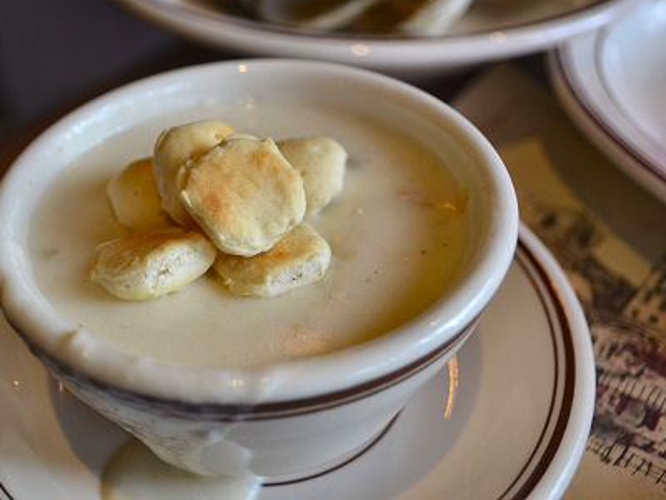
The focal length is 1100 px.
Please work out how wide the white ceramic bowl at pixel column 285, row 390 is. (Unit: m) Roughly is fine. 0.10 metres
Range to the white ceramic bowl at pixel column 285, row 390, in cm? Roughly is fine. 21 centimetres
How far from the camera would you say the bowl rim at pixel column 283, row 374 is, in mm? 207 millimetres
